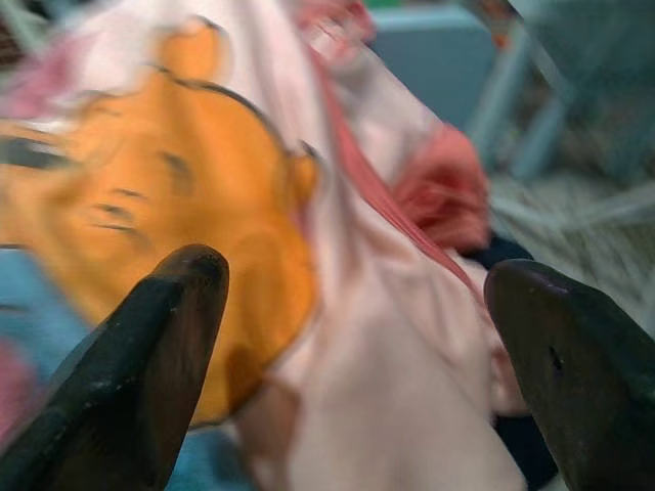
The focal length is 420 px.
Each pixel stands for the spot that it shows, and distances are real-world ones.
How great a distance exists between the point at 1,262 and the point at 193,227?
0.064m

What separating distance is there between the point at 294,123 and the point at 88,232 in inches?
3.71

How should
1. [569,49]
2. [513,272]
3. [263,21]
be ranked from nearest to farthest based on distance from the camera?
1. [513,272]
2. [263,21]
3. [569,49]

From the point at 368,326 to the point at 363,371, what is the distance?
1.5 centimetres

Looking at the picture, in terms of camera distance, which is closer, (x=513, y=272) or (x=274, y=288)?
(x=513, y=272)

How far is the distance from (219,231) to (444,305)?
0.276ft

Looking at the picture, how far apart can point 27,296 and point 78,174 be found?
5.0 centimetres

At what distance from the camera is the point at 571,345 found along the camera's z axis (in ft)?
0.234

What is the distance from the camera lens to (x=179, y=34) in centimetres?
18.9

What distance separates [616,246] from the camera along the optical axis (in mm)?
928

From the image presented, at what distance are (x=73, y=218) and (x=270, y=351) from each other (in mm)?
87

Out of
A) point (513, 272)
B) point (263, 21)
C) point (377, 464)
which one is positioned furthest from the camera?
point (263, 21)

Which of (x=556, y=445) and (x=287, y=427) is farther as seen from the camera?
(x=287, y=427)

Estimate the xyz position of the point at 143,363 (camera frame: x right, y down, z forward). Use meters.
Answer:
(-0.027, 0.017, 0.061)

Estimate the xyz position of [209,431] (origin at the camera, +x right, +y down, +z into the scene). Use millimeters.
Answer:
(-36, 55, 122)

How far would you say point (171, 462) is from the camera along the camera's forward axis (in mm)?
73

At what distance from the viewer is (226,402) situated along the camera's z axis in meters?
0.125

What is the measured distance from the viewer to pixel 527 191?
1.011m

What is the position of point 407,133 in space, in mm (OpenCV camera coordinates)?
(43, -63, 230)

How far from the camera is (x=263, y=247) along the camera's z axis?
148 mm

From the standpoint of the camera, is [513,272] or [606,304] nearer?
[606,304]

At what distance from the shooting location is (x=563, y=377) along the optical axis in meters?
0.074

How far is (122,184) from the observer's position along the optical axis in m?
0.154
